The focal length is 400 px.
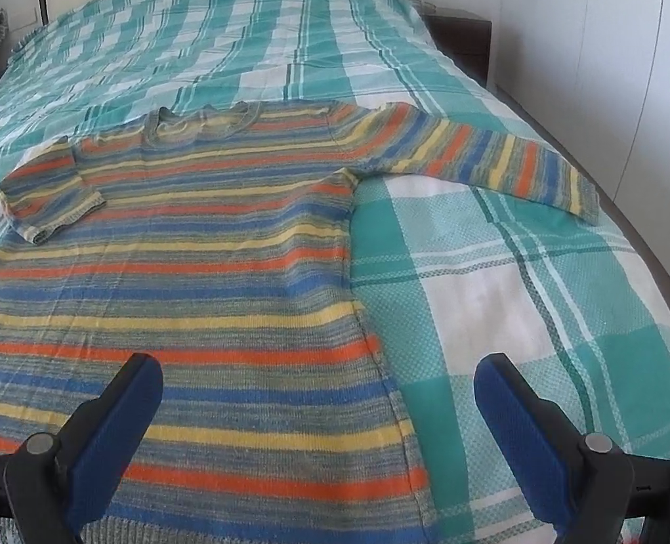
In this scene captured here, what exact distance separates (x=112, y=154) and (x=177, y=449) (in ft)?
1.348

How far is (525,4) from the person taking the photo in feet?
4.420

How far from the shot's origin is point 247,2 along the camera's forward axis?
1.191 metres

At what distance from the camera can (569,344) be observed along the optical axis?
22.3 cm

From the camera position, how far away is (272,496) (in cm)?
17.4

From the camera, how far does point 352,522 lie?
0.543ft

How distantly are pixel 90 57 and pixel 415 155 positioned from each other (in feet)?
4.410

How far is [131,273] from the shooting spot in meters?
0.283

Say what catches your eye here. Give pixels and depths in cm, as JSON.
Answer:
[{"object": "bed", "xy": [540, 293], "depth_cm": 25.4}]

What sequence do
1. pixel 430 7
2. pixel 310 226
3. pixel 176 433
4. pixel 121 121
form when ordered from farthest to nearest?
1. pixel 430 7
2. pixel 121 121
3. pixel 310 226
4. pixel 176 433

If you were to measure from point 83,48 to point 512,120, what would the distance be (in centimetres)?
153.7

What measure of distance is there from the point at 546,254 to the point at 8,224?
545 mm

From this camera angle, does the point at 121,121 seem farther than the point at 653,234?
No

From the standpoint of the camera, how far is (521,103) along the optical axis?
5.252 feet

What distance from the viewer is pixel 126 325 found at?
24.7 centimetres

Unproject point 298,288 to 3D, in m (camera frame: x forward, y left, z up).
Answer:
(0.267, 0.024, -0.011)

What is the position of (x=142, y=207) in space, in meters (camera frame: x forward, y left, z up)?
(0.352, 0.184, 0.060)

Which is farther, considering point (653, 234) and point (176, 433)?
point (653, 234)
